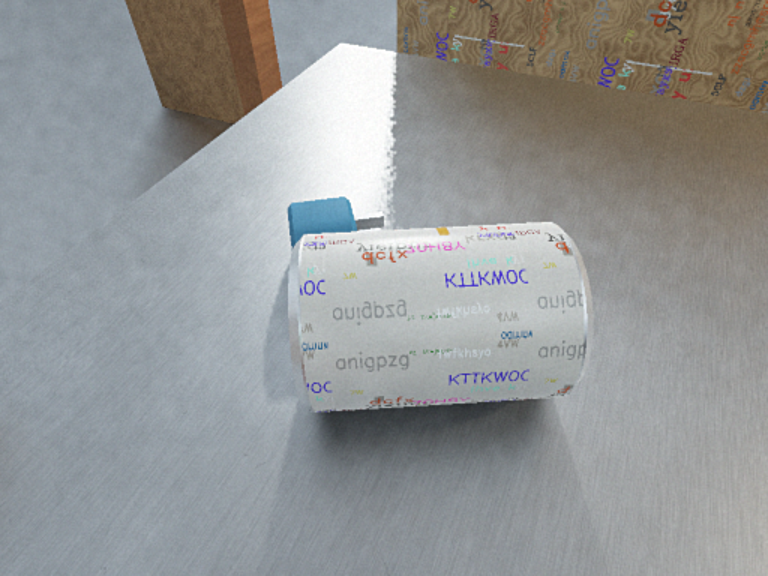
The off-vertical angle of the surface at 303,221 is 87°.
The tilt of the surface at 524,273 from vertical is 70°.
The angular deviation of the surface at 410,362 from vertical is 24°.
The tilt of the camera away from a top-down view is 44°.
